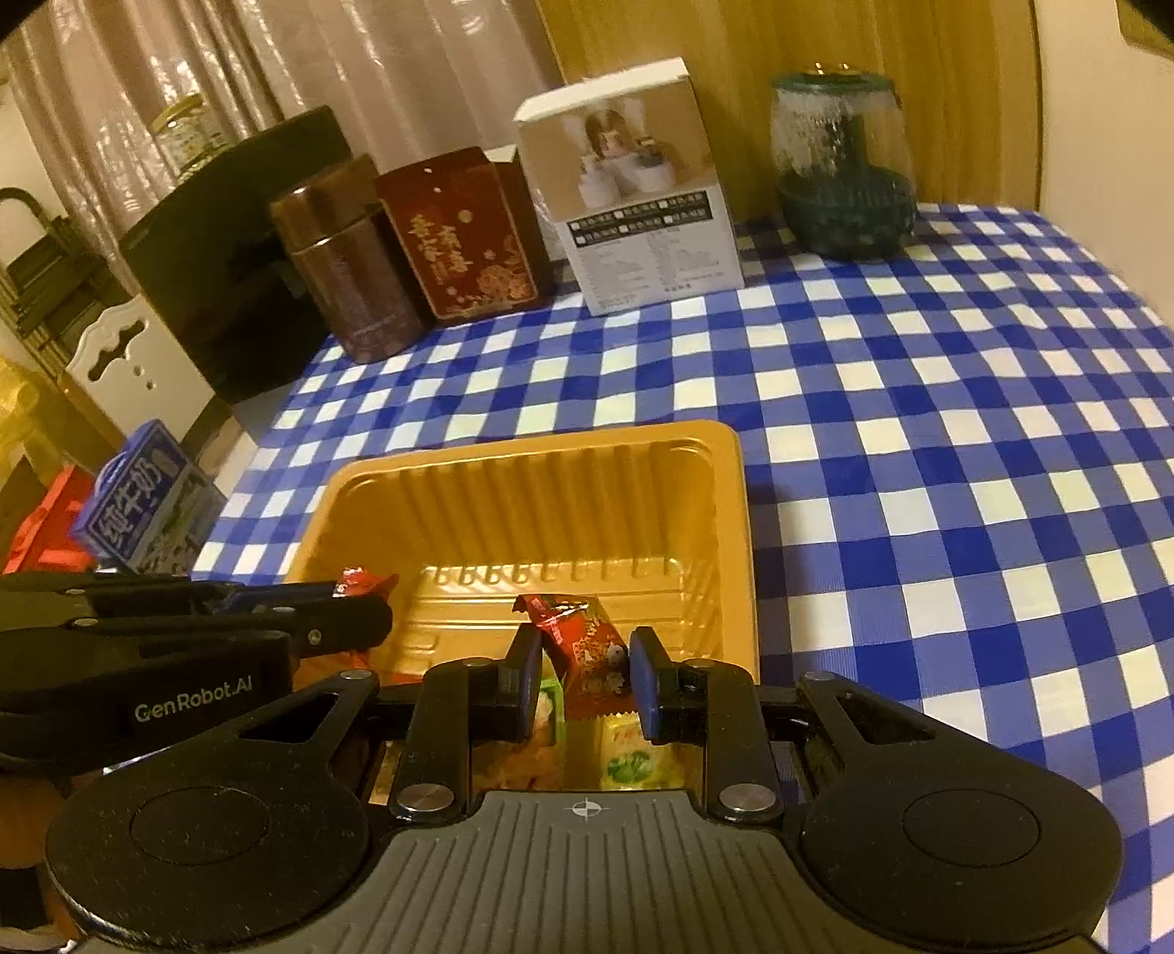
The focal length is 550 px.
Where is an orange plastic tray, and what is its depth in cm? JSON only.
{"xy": [637, 518], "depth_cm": 27.0}
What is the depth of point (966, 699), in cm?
17.8
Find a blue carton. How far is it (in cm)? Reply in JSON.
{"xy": [148, 514], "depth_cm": 65.8}
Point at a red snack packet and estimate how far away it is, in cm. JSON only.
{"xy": [585, 647], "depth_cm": 14.1}
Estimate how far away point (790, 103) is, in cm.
32.0
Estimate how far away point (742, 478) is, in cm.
21.9
